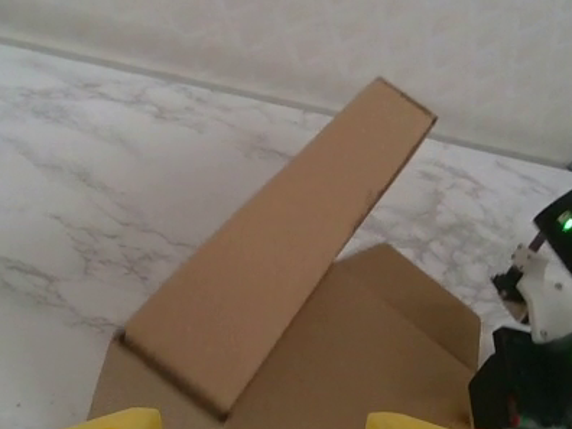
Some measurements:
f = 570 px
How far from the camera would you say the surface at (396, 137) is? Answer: Approx. 35.0 cm.
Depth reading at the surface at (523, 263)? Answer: Approx. 43.0 cm.
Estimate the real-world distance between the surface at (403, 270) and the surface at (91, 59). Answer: Approx. 35.2 cm.
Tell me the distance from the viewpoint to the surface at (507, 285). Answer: Approx. 43.0 cm.
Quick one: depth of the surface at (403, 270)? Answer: Approx. 52.3 cm.
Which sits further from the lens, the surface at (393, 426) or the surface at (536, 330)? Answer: The surface at (536, 330).
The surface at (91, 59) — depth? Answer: Approx. 53.8 cm.
